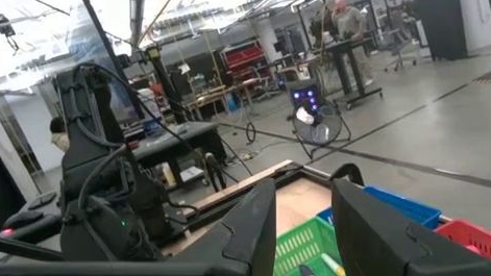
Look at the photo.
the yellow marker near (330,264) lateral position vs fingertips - right by 7.4 cm
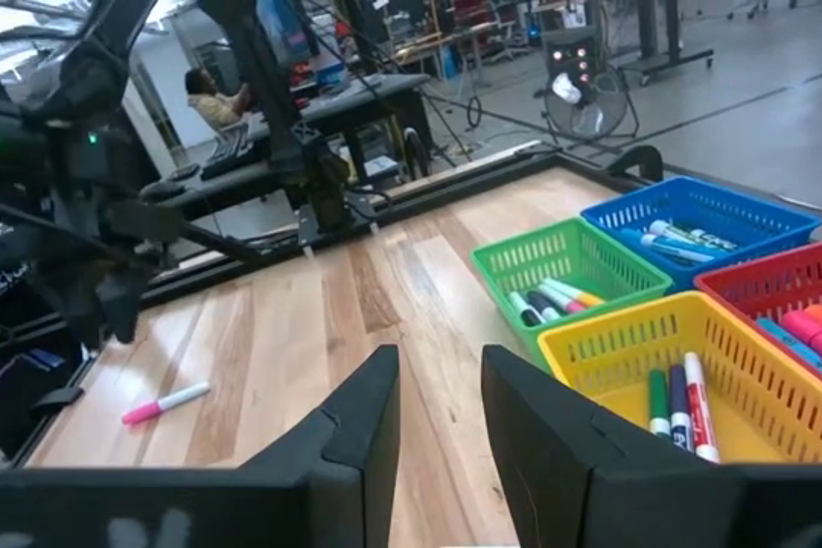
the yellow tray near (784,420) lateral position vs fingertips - right by 20.0 cm
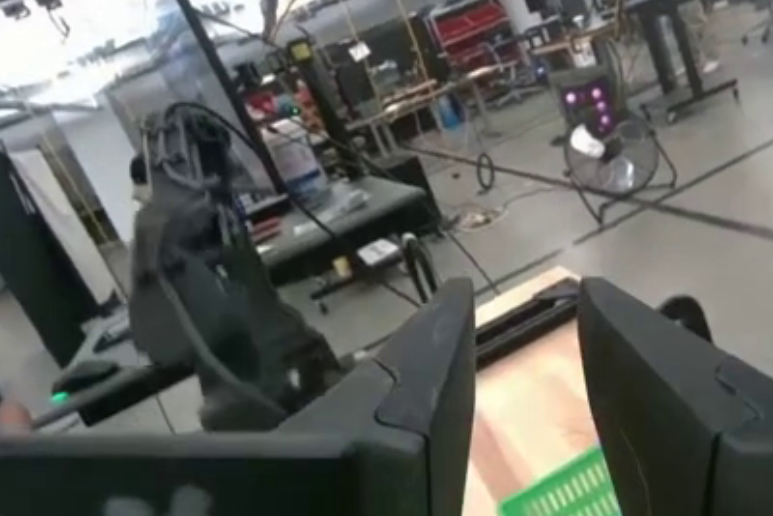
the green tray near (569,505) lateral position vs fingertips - right by 6.9 cm
